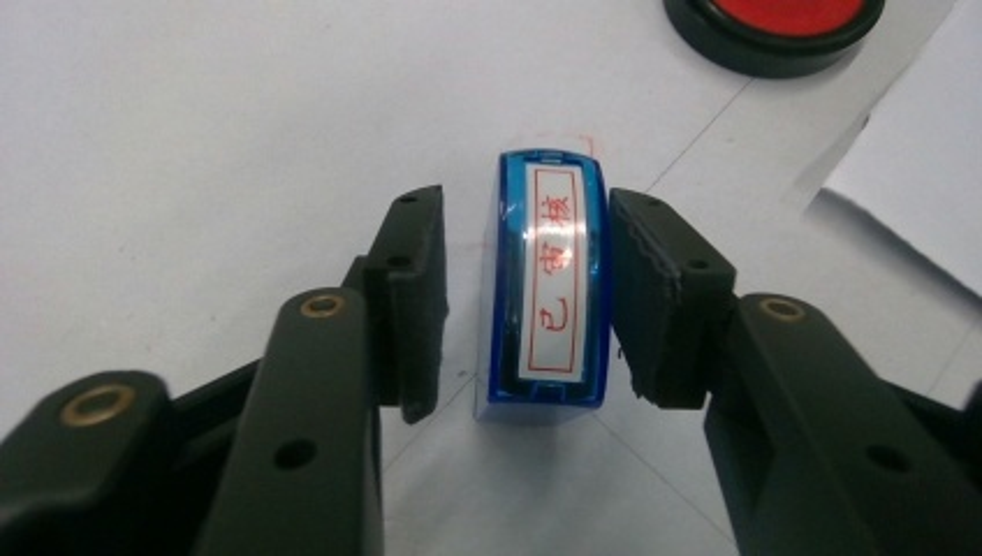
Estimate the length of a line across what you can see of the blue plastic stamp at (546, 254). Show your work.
Physical size ~ 4.6 cm
Opposite edges: (542, 401), (550, 151)
Size in the image = sqrt((550 - 542)**2 + (401 - 151)**2) = 250 px
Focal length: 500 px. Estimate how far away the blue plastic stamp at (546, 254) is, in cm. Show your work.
Depth = focal length * physical size / size in the image = 500 * 4.6 / 250 = 9.2 cm
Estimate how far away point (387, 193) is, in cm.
14.9
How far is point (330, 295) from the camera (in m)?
0.076
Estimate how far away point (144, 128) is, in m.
0.156
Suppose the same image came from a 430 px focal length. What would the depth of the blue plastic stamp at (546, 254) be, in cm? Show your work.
Depth = focal length * physical size / size in the image = 430 * 4.6 / 250 = 7.9 cm
